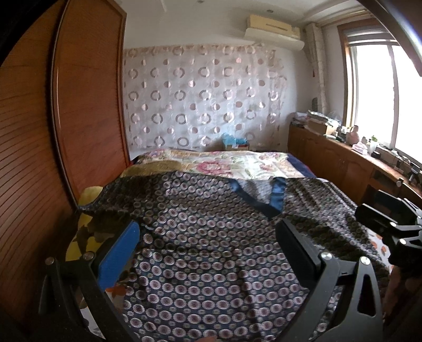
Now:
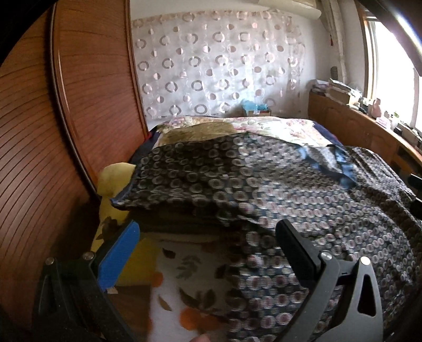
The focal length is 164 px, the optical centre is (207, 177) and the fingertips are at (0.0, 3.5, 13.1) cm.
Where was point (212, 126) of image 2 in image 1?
[161, 164]
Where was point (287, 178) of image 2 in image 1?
[204, 206]
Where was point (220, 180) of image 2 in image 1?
[140, 202]
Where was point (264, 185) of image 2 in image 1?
[170, 208]
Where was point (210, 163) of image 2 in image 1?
[143, 192]
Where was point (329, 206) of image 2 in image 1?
[238, 230]
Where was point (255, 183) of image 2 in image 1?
[163, 207]
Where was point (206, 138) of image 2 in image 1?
[151, 173]
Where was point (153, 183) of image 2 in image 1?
[106, 201]
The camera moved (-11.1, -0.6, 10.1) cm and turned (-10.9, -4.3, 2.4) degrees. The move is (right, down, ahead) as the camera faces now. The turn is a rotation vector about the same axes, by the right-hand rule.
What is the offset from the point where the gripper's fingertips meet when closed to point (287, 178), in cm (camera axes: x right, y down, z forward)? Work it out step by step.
Same point in image 1: (204, 206)
Lens distortion: too large to triangulate
Estimated depth ≈ 23.0 cm
Right of the camera ≈ 12.4 cm
Down from the camera ≈ 0.2 cm
From the fingertips = (right, down, depth) − fingertips = (12.4, 0.2, 23.0) − (0.0, 3.5, 13.1) = (12.4, -3.3, 9.9) cm
Would closing now pinch that exact spot? no
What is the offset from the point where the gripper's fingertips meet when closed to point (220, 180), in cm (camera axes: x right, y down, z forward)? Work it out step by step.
Same point in image 1: (140, 202)
Lens distortion: too large to triangulate
Estimated depth ≈ 18.5 cm
Right of the camera = (x − centre x) × depth / focal length = (220 − 207) × 18.5 / 164 = 1.5 cm
Down from the camera = (y − centre y) × depth / focal length = (180 − 177) × 18.5 / 164 = 0.3 cm
From the fingertips = (right, down, depth) − fingertips = (1.5, 0.3, 18.5) − (0.0, 3.5, 13.1) = (1.5, -3.2, 5.4) cm
Would closing now pinch that exact spot? no
